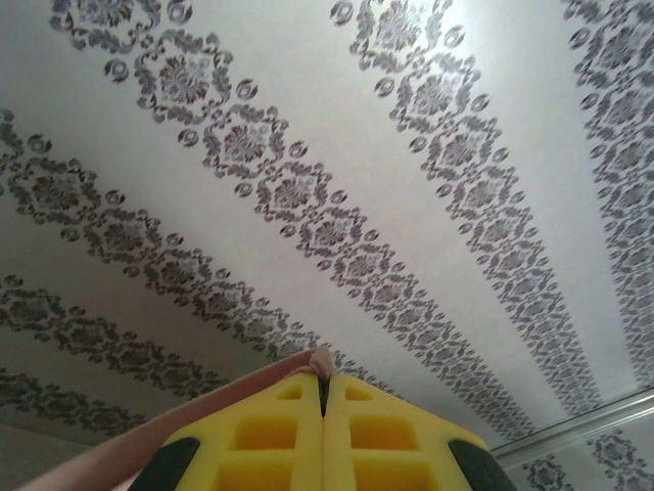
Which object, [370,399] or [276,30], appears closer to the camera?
[370,399]

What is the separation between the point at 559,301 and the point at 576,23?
1.178ft

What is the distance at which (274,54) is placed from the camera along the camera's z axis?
263 mm

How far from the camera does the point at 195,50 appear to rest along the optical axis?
0.829 feet

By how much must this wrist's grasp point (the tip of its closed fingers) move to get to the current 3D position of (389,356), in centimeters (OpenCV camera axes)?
(9.3, 11.1, 45.1)

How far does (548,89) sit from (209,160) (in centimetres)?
27.2

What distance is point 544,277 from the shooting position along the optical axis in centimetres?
48.6

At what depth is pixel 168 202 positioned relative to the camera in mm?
324

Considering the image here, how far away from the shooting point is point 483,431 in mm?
795

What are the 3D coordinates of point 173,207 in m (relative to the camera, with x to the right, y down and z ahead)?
(-0.120, -0.034, 0.328)

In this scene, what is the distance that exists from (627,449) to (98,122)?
99.6cm

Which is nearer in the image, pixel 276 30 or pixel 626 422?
pixel 276 30

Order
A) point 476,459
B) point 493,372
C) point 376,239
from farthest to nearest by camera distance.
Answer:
point 493,372
point 376,239
point 476,459

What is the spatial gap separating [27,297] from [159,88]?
243 millimetres

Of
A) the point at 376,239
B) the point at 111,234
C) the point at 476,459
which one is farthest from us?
the point at 376,239

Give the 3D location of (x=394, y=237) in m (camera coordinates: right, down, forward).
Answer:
(0.073, -0.011, 0.395)

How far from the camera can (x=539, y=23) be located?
279 millimetres

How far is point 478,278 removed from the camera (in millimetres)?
463

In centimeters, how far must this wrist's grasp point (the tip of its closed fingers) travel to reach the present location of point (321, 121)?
24.4

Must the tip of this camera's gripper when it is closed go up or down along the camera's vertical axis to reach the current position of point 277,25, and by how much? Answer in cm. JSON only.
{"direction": "up", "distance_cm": 17.5}

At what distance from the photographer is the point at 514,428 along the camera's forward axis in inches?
32.03

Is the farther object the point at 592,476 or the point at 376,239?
the point at 592,476

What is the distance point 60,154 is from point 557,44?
0.369 metres

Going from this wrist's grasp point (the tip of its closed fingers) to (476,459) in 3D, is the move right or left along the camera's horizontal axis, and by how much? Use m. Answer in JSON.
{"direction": "right", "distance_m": 0.022}

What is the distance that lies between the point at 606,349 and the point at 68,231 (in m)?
0.765

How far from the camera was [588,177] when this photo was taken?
0.388m

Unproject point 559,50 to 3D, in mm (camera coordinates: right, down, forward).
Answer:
(178, -148, 296)
